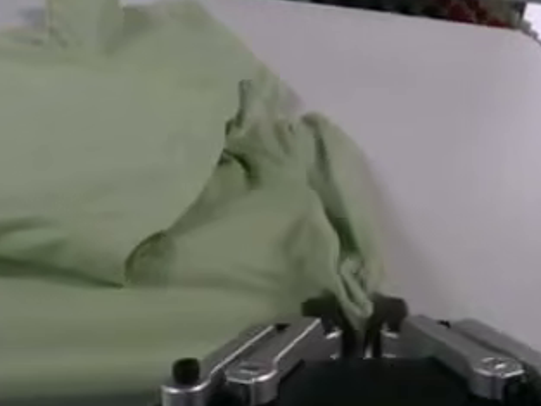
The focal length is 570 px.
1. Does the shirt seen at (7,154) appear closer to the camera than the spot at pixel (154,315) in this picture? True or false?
false
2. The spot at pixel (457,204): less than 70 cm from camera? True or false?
true
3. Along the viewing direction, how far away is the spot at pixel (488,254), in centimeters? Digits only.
32.1
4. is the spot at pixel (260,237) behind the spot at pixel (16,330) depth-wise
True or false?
true
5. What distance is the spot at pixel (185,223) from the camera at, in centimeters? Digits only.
29.2
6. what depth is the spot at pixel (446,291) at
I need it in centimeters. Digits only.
29.5
